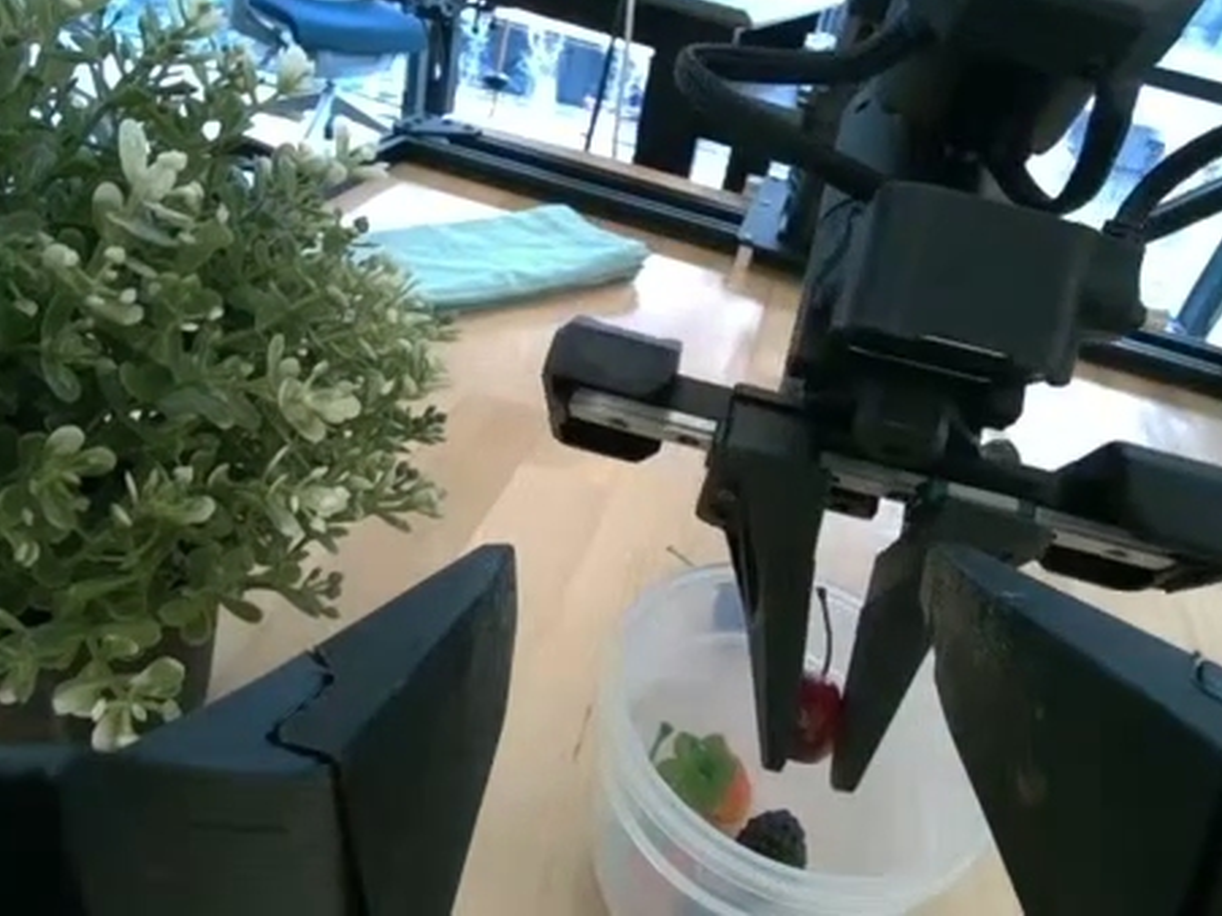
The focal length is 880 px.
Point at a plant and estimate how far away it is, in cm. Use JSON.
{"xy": [96, 369], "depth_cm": 16.4}
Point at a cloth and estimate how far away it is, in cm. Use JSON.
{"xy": [510, 256], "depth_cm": 60.5}
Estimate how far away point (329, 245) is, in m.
0.217
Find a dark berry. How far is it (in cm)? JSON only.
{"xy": [770, 822], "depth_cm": 24.6}
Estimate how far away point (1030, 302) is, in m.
0.181
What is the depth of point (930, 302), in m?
0.183
